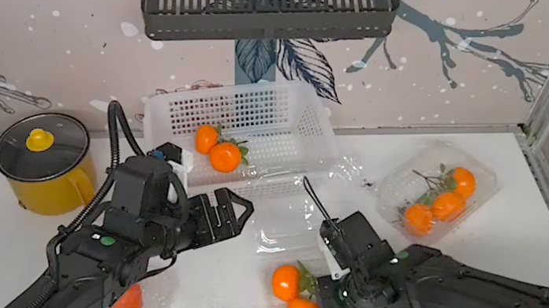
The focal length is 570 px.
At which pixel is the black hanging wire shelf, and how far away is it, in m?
(184, 0), 0.955 m
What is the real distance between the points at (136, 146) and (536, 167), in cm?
88.6
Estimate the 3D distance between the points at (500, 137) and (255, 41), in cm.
56.9
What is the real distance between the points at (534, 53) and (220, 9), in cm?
62.6
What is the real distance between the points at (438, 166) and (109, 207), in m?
0.722
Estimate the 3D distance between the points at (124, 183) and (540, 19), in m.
0.876
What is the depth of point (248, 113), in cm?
121.0
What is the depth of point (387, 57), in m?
1.150
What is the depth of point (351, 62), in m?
1.162
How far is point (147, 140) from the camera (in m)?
1.092
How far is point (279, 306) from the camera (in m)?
0.954
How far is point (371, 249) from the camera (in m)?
0.737
